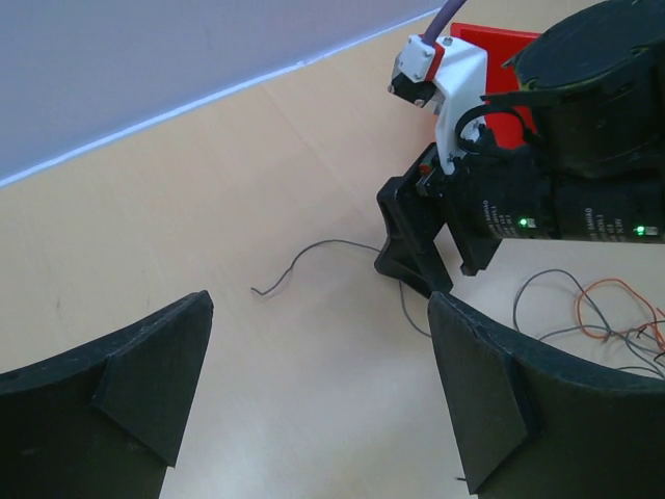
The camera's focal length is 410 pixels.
camera to the spot at (x=314, y=250) distance pls
Round it.
Looks like 39 cm.
camera to the spot at (x=537, y=54) distance pls
Round it.
Looks like 18 cm.
camera to the spot at (x=28, y=107) distance pls
Round it.
Looks like 38 cm.
camera to the spot at (x=516, y=158) distance pls
Round it.
Looks like 24 cm.
